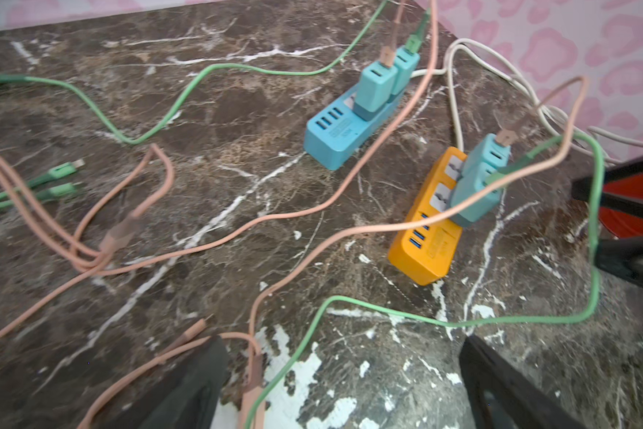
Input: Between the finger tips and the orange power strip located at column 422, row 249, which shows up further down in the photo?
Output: the finger tips
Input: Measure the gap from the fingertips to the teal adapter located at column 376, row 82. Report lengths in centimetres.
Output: 22.7 centimetres
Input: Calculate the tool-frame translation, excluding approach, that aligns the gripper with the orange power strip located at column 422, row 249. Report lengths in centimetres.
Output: 7.3 centimetres to the right / 4.6 centimetres down
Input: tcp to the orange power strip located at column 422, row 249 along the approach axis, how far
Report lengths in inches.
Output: 4.9 inches
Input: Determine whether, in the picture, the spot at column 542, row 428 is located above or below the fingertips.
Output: below
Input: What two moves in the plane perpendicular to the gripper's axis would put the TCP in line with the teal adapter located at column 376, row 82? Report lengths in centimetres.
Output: 3.3 centimetres to the right / 8.2 centimetres up
